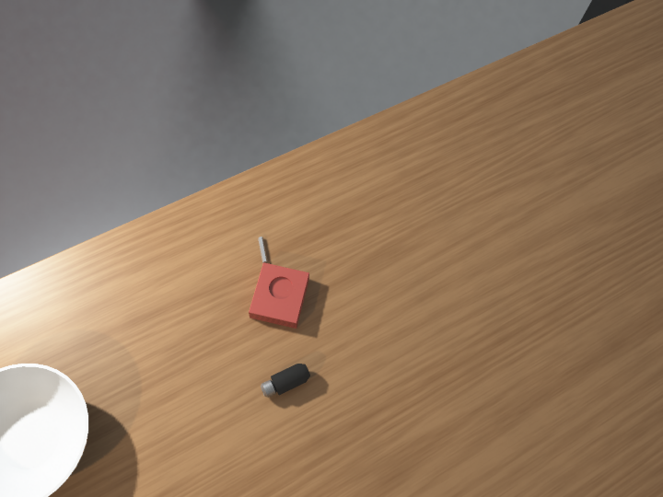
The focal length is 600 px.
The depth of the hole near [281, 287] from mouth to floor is 0.003 meters.
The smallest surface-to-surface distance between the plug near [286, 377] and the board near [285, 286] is 0.043 meters.
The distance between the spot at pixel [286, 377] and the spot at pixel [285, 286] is 0.105 meters.
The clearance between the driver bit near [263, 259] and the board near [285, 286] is 0.006 meters.
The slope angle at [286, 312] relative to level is 0 degrees.
